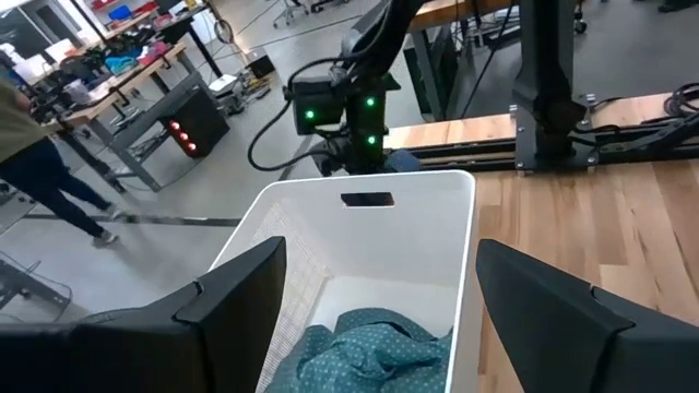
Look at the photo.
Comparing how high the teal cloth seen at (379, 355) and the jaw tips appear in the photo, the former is lower.
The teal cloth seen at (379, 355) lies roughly 30.3 centimetres from the fingertips.
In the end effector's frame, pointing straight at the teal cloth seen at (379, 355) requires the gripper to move down.
